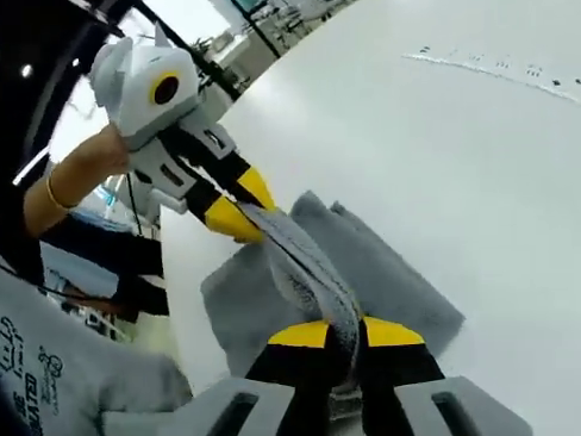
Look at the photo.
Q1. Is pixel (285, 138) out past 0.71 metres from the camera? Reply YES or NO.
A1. NO

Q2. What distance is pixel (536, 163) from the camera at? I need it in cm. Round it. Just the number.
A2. 13

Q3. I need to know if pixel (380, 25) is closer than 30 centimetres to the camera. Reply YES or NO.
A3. NO

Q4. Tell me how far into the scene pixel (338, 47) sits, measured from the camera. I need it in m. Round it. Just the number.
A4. 0.44

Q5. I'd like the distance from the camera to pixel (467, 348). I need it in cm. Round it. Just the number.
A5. 12

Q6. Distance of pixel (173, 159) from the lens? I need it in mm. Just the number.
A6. 194

